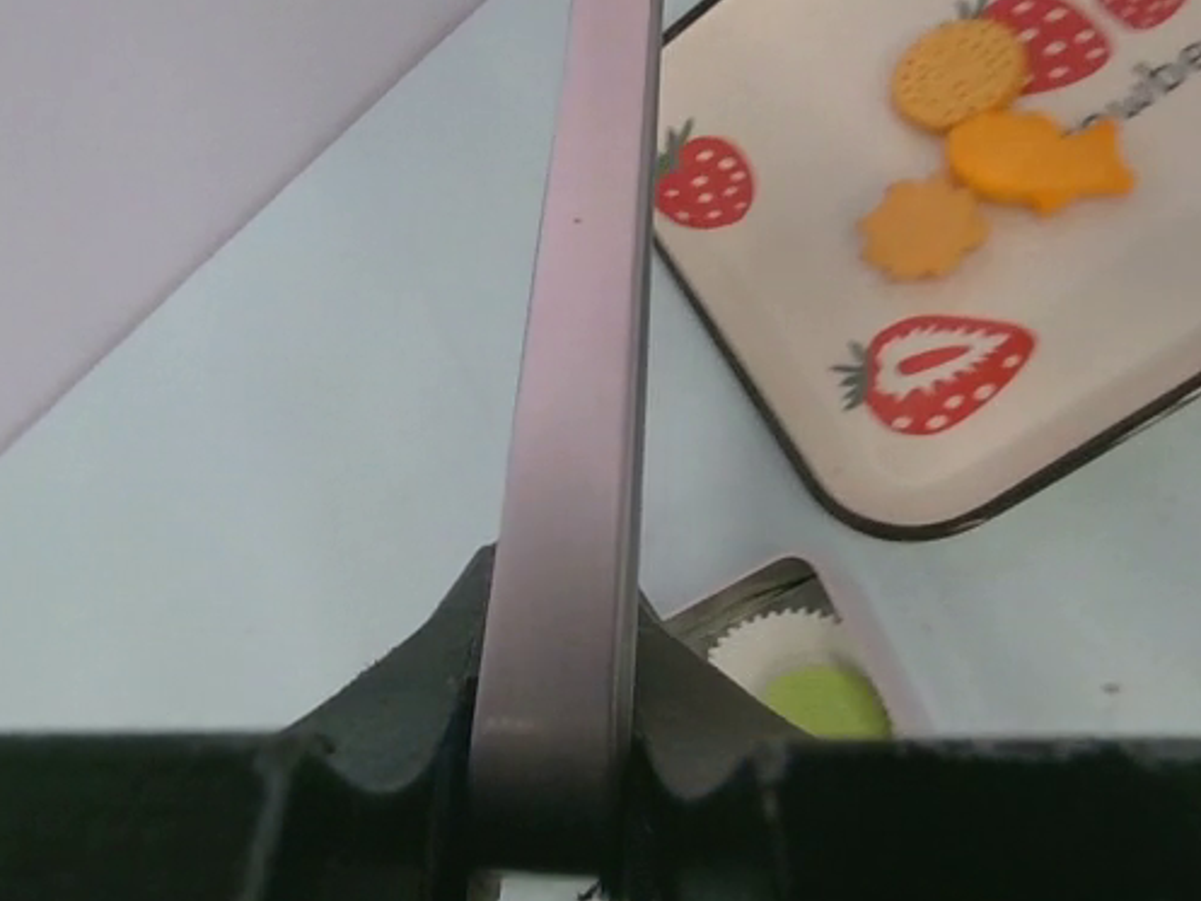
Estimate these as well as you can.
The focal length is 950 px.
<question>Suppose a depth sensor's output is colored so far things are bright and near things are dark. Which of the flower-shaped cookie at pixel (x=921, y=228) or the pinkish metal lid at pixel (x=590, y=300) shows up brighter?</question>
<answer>the flower-shaped cookie</answer>
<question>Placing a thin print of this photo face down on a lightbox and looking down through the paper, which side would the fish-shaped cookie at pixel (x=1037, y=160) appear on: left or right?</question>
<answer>left</answer>
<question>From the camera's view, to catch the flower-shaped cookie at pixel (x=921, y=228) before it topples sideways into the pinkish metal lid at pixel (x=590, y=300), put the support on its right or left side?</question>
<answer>left</answer>
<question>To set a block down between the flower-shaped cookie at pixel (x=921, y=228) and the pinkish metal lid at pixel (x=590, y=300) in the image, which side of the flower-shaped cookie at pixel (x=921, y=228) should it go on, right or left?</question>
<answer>left</answer>
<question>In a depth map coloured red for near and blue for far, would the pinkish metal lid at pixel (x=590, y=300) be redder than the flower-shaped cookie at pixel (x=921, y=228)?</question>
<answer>yes</answer>
